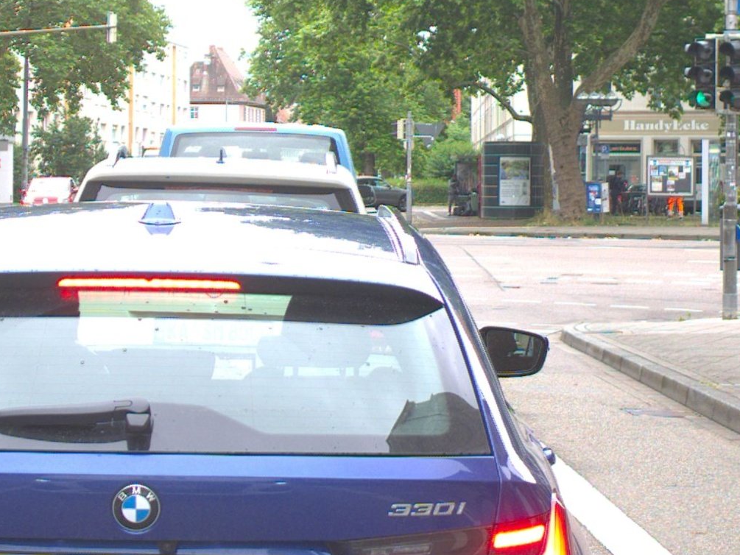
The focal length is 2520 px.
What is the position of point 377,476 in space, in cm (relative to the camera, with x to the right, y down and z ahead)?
(1, 34, 441)

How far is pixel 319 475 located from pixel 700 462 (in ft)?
32.7

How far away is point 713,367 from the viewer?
19.5m

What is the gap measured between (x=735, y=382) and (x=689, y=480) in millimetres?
4912

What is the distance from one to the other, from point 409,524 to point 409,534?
0.02m

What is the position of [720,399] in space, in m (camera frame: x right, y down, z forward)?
(2.41, 0.83, 17.46)

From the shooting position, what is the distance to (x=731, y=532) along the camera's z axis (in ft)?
37.0

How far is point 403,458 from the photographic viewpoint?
15.0 ft

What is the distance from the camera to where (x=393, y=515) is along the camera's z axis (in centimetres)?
437

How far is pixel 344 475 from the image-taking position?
451cm

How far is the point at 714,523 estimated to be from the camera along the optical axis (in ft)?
38.0

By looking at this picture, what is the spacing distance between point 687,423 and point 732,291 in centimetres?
1771

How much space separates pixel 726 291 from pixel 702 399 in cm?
1589

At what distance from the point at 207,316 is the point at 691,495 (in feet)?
27.0

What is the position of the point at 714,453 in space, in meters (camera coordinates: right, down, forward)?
(1.98, 1.01, 14.65)

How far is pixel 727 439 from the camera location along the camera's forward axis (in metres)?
15.6

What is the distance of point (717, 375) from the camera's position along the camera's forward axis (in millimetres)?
18852

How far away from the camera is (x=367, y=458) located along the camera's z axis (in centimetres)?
450
